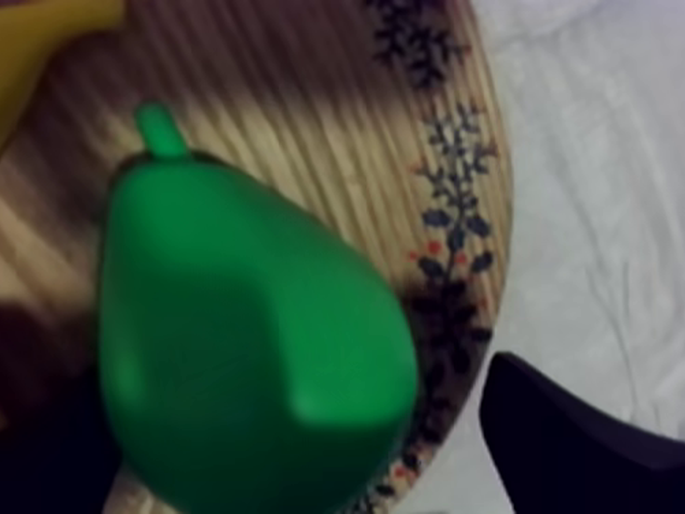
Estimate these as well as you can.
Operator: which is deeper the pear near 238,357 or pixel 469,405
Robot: pixel 469,405
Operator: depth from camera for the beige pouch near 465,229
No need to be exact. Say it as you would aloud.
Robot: no beige pouch visible
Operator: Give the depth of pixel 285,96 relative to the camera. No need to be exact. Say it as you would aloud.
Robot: thirteen centimetres
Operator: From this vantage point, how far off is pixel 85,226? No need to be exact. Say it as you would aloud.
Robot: thirteen centimetres
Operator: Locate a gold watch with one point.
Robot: gold watch not found
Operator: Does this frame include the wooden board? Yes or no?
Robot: yes
